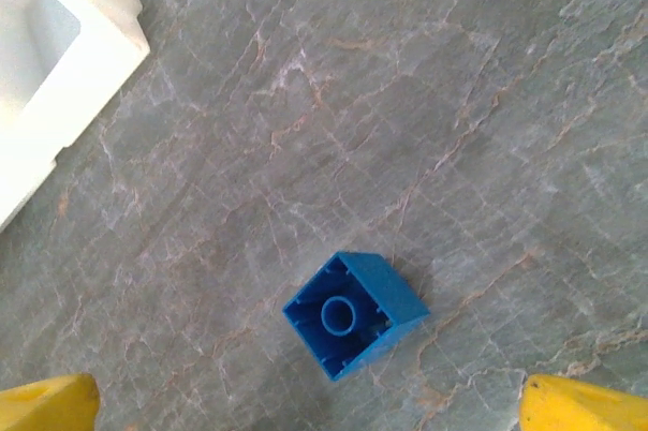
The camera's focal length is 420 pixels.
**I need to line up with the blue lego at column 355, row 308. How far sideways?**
right: 15 millimeters

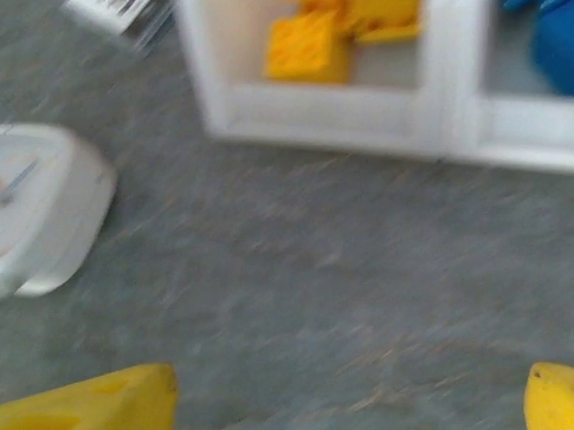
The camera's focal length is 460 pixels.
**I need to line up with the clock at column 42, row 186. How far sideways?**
left: 168 millimeters

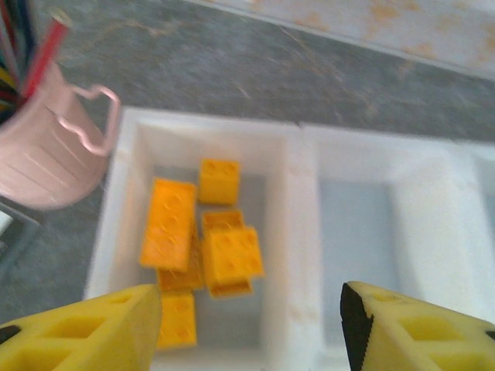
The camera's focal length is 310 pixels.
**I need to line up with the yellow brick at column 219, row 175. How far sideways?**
left: 23 millimeters

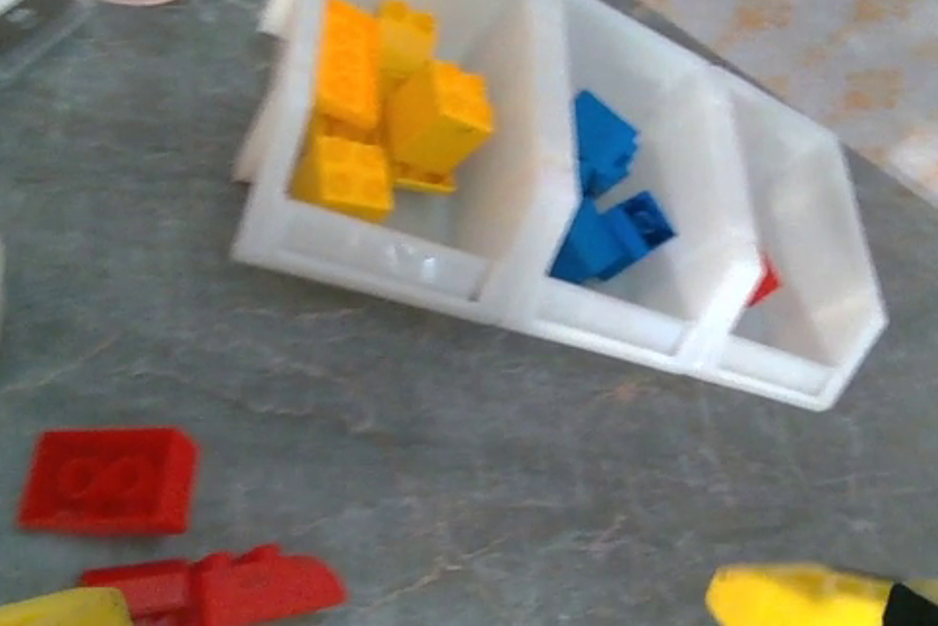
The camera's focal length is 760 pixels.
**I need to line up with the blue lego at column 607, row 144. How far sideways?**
right: 54 millimeters

